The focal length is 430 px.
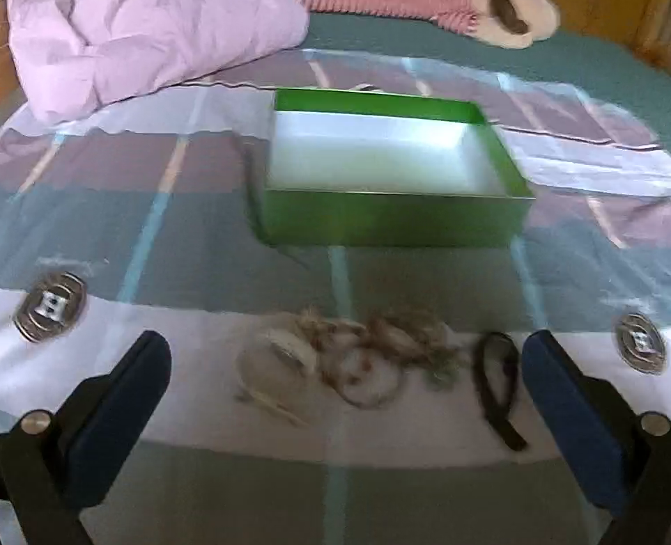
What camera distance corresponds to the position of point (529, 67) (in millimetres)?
867

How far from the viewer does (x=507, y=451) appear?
1.009 feet

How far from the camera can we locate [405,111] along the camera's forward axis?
531mm

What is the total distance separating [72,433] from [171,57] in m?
0.644

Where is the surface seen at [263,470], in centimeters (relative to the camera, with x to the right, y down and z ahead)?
(-5.2, 14.6, 28.5)

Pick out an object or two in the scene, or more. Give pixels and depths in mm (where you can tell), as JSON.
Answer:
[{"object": "open green box", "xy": [393, 223], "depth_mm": 412}, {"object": "dark looped band", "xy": [497, 383]}]

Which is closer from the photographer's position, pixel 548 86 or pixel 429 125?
pixel 429 125

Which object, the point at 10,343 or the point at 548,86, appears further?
the point at 548,86

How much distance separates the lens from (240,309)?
372 millimetres

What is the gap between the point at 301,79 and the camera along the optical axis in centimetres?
66.6

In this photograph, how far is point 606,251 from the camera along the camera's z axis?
17.79 inches

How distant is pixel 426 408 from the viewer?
0.330 m

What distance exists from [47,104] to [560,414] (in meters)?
0.669

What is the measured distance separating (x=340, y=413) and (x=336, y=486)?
0.060m

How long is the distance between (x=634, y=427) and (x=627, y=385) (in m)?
0.374

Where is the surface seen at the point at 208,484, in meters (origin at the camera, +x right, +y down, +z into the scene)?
(-0.090, 0.155, 0.272)

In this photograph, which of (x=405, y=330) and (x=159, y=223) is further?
(x=159, y=223)

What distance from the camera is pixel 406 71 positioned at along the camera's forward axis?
73.4 cm
